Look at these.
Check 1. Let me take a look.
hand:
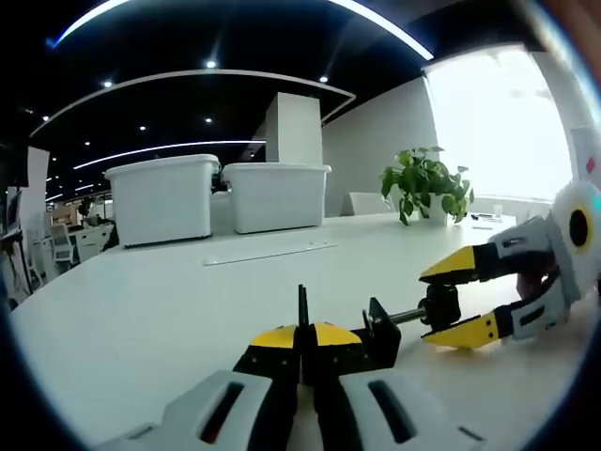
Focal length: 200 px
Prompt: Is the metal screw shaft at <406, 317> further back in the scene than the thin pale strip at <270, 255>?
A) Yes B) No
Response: B

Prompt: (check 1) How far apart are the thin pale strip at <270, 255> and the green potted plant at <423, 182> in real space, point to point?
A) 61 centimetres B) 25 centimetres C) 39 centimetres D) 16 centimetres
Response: A

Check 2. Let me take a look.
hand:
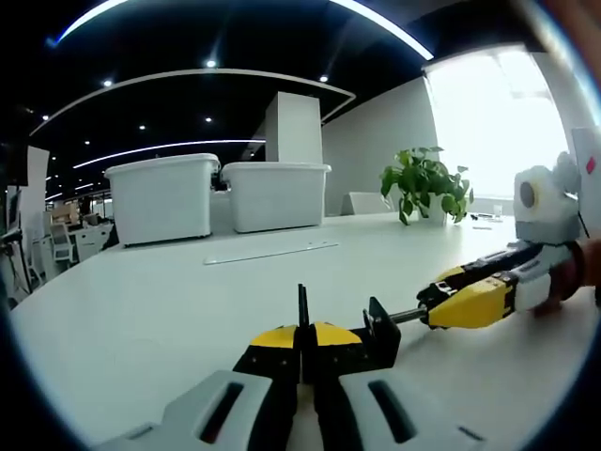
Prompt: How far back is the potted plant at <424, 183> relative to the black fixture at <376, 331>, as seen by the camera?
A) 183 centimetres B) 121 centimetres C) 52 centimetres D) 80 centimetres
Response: C

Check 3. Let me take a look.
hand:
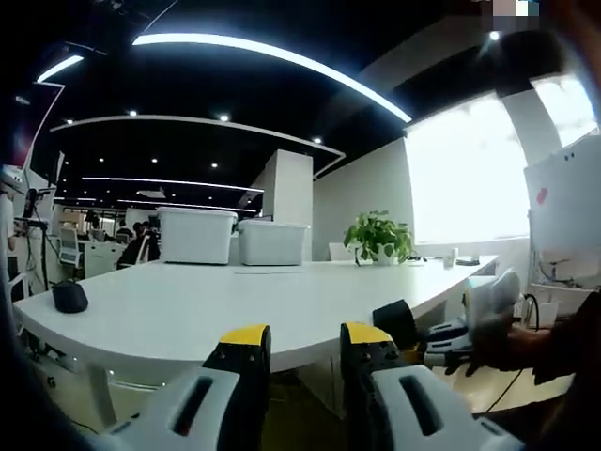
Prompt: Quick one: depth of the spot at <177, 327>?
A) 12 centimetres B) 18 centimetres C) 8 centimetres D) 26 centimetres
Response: B

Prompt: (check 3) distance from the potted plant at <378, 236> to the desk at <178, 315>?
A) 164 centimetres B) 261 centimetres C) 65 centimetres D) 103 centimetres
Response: D

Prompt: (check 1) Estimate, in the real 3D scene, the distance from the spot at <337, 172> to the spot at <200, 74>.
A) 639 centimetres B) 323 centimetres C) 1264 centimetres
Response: B

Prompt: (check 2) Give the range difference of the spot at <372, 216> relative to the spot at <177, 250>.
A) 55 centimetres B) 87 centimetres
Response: A

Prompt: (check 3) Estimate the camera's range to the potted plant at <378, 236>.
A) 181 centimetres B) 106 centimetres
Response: B

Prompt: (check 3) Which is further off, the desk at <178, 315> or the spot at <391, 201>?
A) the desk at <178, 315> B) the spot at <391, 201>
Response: B

